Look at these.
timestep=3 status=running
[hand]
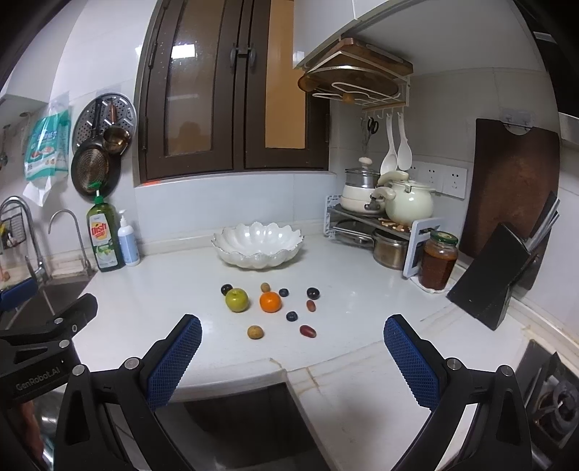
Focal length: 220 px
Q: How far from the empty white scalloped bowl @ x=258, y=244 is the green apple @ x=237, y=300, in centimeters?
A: The distance is about 36.2 cm.
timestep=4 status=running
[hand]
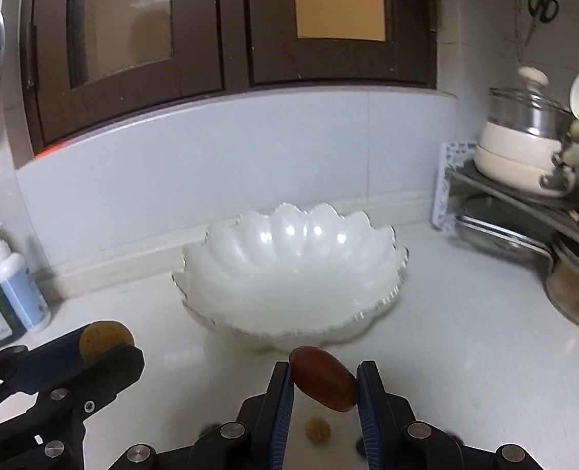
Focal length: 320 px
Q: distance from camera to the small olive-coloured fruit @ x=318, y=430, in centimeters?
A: 22.6 cm or so.
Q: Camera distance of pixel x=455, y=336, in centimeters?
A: About 32.0 cm.
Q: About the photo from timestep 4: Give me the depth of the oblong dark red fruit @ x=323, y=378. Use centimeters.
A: 10.7 cm.
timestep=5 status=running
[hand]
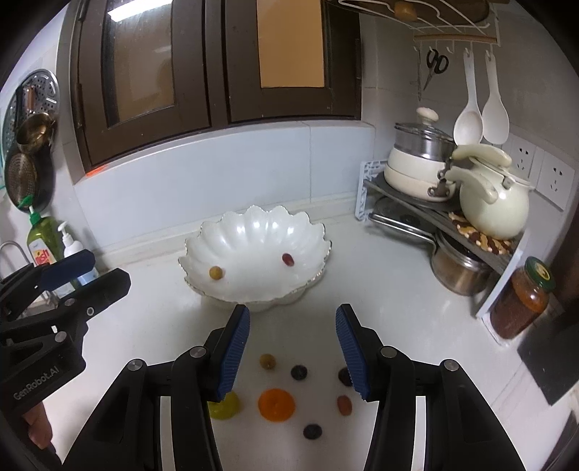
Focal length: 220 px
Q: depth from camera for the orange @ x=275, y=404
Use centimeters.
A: The orange @ x=275, y=404 sits about 21.6 cm away.
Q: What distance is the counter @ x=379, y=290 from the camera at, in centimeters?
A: I'd estimate 39.7 cm.
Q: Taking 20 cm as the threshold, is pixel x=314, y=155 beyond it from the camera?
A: yes
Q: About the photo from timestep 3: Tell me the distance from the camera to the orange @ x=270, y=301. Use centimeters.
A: Somewhere near 44.4 cm.
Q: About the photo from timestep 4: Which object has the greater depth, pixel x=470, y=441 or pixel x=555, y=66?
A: Pixel x=555, y=66 sits farther back.
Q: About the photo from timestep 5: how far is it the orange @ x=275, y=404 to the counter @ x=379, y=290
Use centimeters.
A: I get 27.9 cm.
